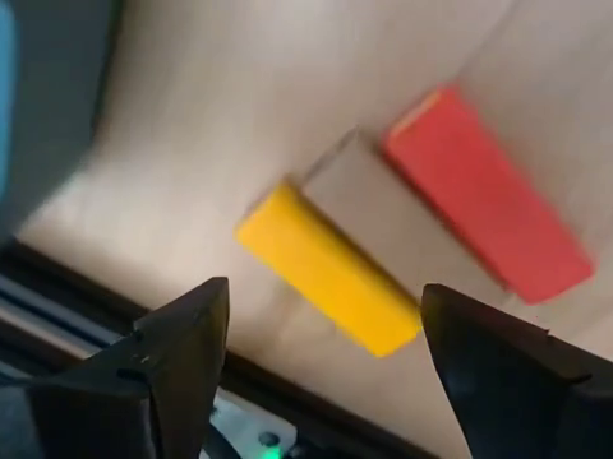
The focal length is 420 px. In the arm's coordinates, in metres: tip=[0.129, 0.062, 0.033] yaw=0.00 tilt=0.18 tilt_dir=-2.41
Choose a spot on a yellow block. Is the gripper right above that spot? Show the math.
Yellow block: pixel (286, 235)
Spot straight below the gripper: (341, 240)
Offset right in the picture: about -0.019 m
Offset up in the picture: about 0.001 m
Picture right, in the arm's axes = (cos(yaw), sin(yaw)) = (cos(0.00), sin(0.00)) = (1.000, 0.000)
Picture up, in the arm's axes = (-sin(yaw), cos(yaw)) = (0.000, 1.000)
Move = offset right * picture right + offset up * picture up = -0.019 * (1.000, 0.000) + 0.001 * (0.000, 1.000) = (-0.019, 0.001) m
New position = tip + move = (0.129, 0.062) + (-0.019, 0.001) = (0.110, 0.063) m
Distance to move = sqrt((-0.019)^2 + 0.001^2) = 0.019 m
Lined up (within 0.02 m)? 0.019 < 0.02, so yes
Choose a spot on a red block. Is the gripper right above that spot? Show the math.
Red block: pixel (445, 153)
Spot straight below the gripper: (341, 240)
Offset right in the picture: about 0.029 m
Offset up in the picture: about 0.033 m
Picture right, in the arm's axes = (cos(yaw), sin(yaw)) = (cos(0.00), sin(0.00)) = (1.000, 0.000)
Picture up, in the arm's axes = (-sin(yaw), cos(yaw)) = (0.000, 1.000)
Move = offset right * picture right + offset up * picture up = 0.029 * (1.000, 0.000) + 0.033 * (0.000, 1.000) = (0.029, 0.033) m
New position = tip + move = (0.129, 0.062) + (0.029, 0.033) = (0.158, 0.095) m
Distance to move = sqrt(0.029^2 + 0.033^2) = 0.044 m
Lined up (within 0.02 m)? 0.044 >= 0.02, so no
